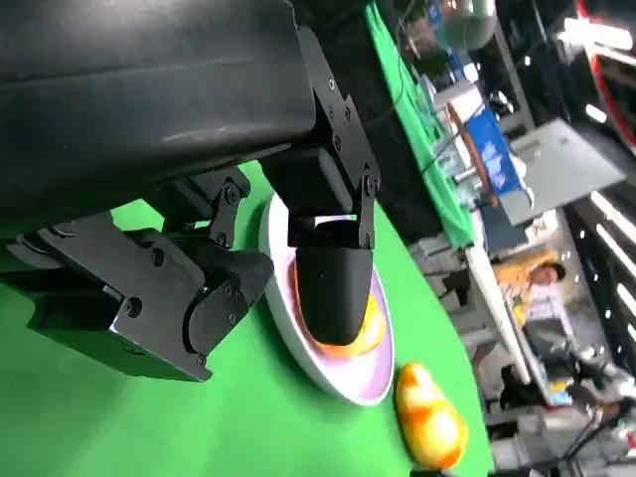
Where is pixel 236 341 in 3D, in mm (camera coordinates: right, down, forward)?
(-51, 59, 229)

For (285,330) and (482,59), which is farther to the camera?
(482,59)

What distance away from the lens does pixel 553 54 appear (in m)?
5.582

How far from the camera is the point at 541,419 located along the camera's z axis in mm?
2354

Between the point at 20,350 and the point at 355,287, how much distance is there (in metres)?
0.118

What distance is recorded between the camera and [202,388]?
0.633ft

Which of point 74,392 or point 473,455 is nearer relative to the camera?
point 74,392

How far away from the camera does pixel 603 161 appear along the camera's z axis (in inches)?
51.20

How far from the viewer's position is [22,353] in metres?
0.132

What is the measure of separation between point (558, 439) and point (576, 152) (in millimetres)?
1794

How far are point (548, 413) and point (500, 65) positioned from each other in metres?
5.196

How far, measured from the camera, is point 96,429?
143mm

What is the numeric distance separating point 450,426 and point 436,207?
732 millimetres

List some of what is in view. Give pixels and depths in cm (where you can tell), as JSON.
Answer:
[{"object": "loose bread", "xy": [430, 415], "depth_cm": 37.7}, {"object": "plate", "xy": [328, 374]}]

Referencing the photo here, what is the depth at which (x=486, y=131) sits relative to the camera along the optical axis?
106.8cm

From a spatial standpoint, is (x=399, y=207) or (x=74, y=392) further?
(x=399, y=207)

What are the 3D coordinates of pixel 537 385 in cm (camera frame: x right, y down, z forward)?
(133.0, 90.7, 241.3)

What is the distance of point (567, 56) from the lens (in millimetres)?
5437
